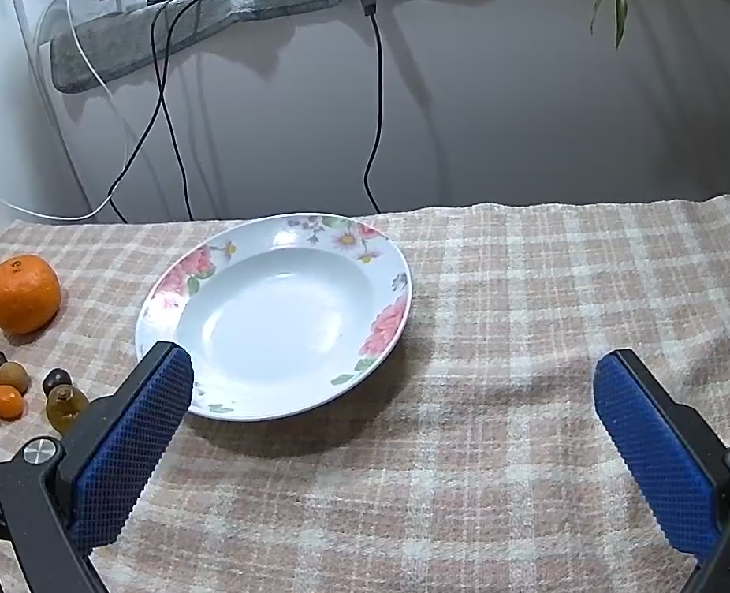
the spot at 647,180 camera distance = 49.8cm
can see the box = No
plate in view = Yes
estimated depth of the spot at 535,451 = 22.8cm
